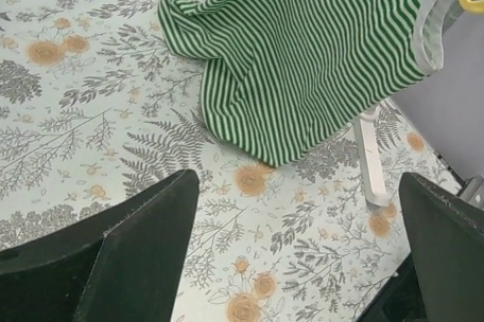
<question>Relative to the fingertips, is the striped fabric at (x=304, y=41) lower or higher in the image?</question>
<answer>Higher.</answer>
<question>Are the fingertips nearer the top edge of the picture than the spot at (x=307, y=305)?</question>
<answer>Yes.</answer>
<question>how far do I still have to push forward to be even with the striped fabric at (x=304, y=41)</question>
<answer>0.341 metres.</answer>
